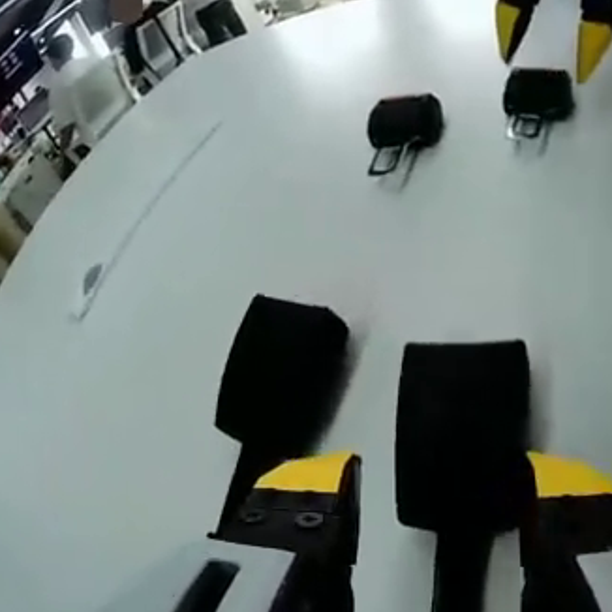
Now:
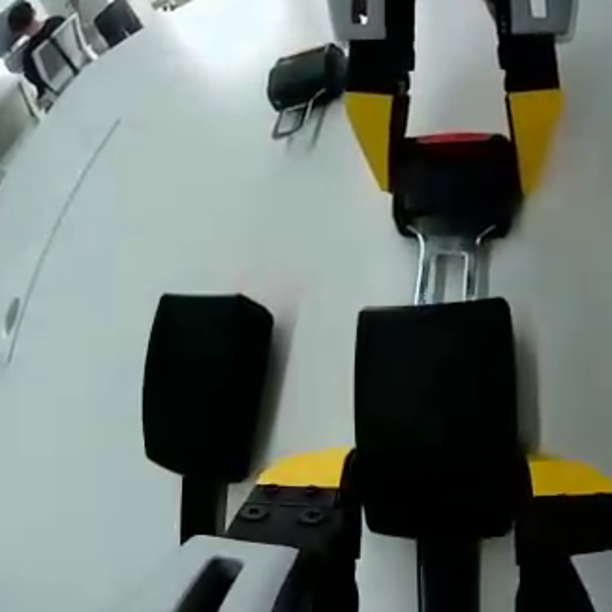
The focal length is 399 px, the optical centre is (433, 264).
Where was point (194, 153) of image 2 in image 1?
[292, 171]
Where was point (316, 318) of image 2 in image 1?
[382, 337]
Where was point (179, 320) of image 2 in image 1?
[268, 318]
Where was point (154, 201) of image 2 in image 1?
[251, 208]
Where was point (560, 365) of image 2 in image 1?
[585, 409]
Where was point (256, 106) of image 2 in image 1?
[354, 136]
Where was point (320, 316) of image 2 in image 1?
[386, 336]
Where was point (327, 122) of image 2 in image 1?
[418, 167]
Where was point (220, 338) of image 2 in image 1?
[303, 340]
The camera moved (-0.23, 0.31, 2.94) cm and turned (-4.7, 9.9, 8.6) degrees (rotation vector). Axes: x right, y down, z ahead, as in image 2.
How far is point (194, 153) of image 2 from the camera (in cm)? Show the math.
In image 1: (292, 171)
Lens distortion: too large to triangulate
Depth: about 25.2 cm
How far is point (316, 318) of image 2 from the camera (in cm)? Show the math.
In image 1: (382, 337)
Lens distortion: small
Without the rotation = (382, 337) rotated by (4.7, -9.9, -8.6) degrees = (320, 318)
Disparity in x = 320 - 316 = 4 px, too small to triangulate
Depth: about 17.2 cm
